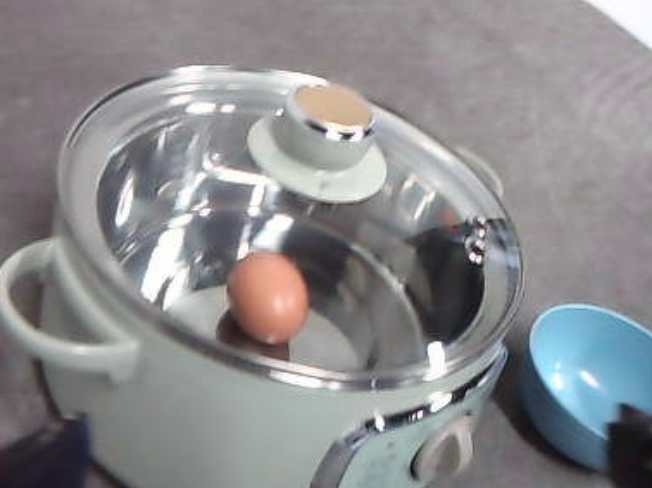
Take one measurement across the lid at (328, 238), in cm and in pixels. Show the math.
Actual span ≈ 23.8 cm
Edges: (63, 150), (518, 301)
Apparent span = √((518 − 63)² + (301 − 150)²) = 479 px
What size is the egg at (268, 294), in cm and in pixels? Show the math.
Actual span ≈ 5.1 cm
Edges: (268, 252), (268, 344)
Apparent span = 344 − 252 = 92 px
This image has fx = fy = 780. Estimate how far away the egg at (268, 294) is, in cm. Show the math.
Depth = focal length × actual span ÷ apparent span = 780 × 5.1 ÷ 92 = 43.2 cm
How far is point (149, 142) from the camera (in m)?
0.424
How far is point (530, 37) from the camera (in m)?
1.004
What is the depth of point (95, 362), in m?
0.320
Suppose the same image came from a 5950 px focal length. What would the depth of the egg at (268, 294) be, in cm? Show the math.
Depth = focal length × actual span ÷ apparent span = 5950 × 5.1 ÷ 92 = 329.8 cm
